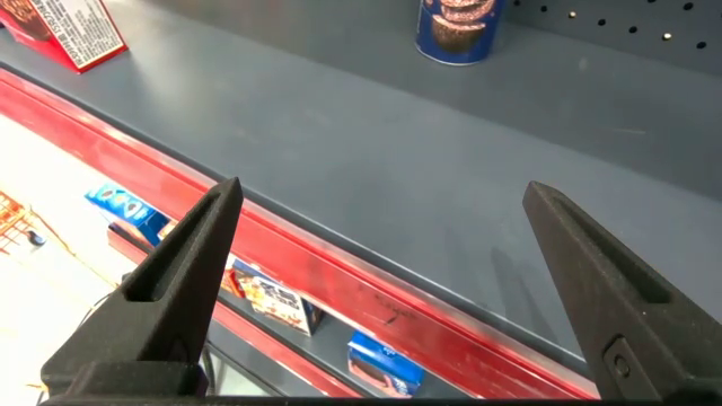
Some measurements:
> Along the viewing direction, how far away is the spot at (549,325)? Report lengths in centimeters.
17.6 cm
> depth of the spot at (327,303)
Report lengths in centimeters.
21.7 cm
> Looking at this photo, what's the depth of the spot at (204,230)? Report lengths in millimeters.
94 mm
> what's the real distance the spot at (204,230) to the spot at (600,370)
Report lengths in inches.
4.0 in
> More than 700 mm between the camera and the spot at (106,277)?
yes
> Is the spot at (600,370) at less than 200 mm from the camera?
yes
